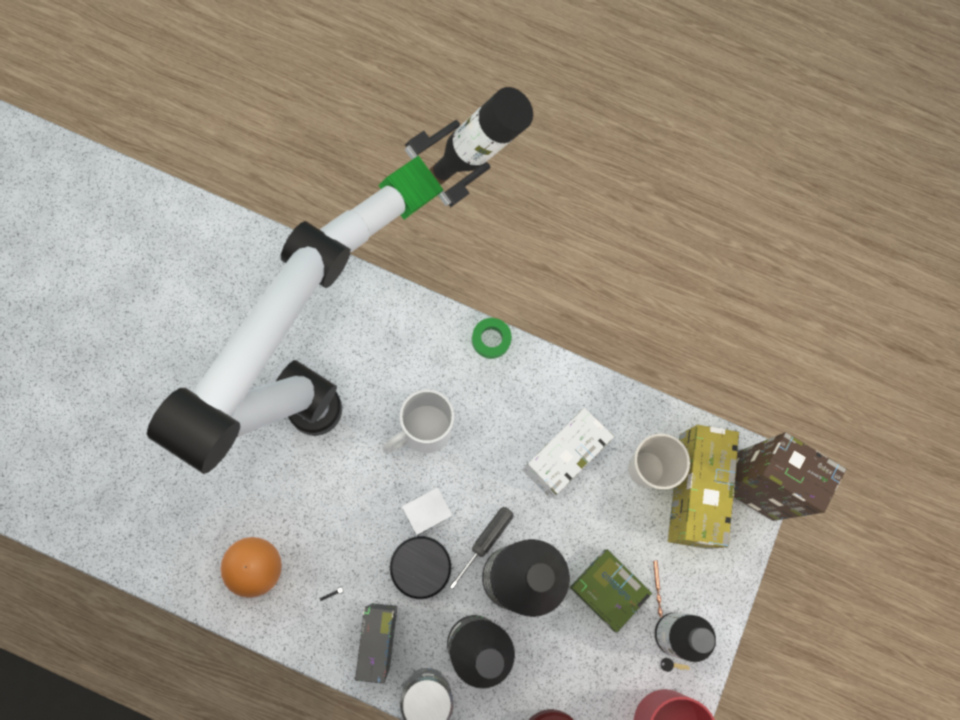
What depth would a depth sensor at the camera report for the spot at x=769, y=490? Answer in metres. Return JSON.
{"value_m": 1.19}
the camera and the spot at x=645, y=472 less than 0.7 metres apart? Return JSON.
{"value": false}
Report the point-to-point distance between the box @ x=568, y=453 and the bottle @ x=485, y=133. Answer in metres. Return JSON.
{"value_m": 0.44}
Work out how far the cup @ x=659, y=462 is from the camera's viewpoint. Answer in metres. Return JSON.
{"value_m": 1.31}
which of the spot at x=25, y=100 and the bottle @ x=485, y=133 does the camera see from farther away
Return JSON.
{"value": "spot at x=25, y=100"}
Which one's further back, the spot at x=245, y=449 or the spot at x=659, y=211? Return JSON.
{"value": "spot at x=659, y=211"}
Find the distance between the block @ x=427, y=511 and the camera. Answer in metres. Return JSON.
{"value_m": 1.25}
Tell me how far into the scene the box @ x=568, y=453 sits, measured from the camera. Answer in metres. Return JSON.
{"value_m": 1.24}
